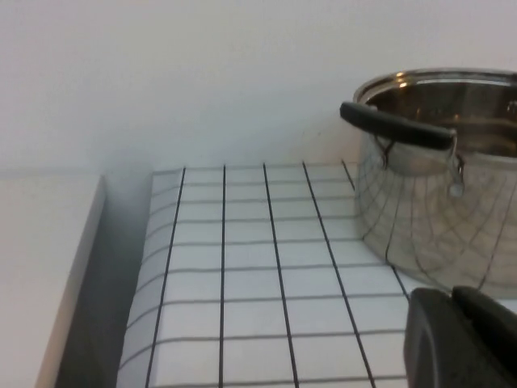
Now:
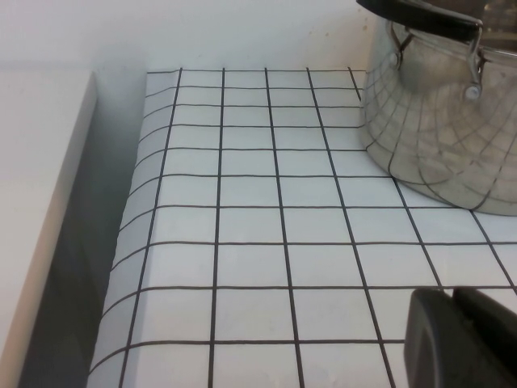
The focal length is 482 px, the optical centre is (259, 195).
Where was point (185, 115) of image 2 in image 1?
[189, 212]
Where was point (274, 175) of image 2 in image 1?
[275, 266]
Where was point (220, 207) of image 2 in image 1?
[224, 301]
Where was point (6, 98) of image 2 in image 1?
[19, 202]
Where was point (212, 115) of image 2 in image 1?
[214, 210]
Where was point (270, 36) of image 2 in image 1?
[266, 136]
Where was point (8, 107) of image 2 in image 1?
[21, 210]
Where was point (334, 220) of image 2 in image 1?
[336, 309]
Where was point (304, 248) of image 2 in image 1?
[309, 340]
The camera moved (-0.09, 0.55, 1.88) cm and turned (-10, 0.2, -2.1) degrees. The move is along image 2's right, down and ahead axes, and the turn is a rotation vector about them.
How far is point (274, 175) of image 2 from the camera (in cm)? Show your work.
Match in image 1: (275, 266)
Lens distortion: small
Corrected for the turn = (275, 266) rotated by (10, -0.2, 2.1) degrees = (272, 182)
Shift in y = 182 - 175 = 7 px, too small to triangulate
Depth by eye ≈ 40.3 cm
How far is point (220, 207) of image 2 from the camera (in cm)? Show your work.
Match in image 1: (224, 301)
Lens distortion: small
Corrected for the turn = (224, 301) rotated by (10, -0.2, 2.1) degrees = (221, 214)
Shift in y = 214 - 207 = 7 px, too small to triangulate
Depth by eye ≈ 36.9 cm
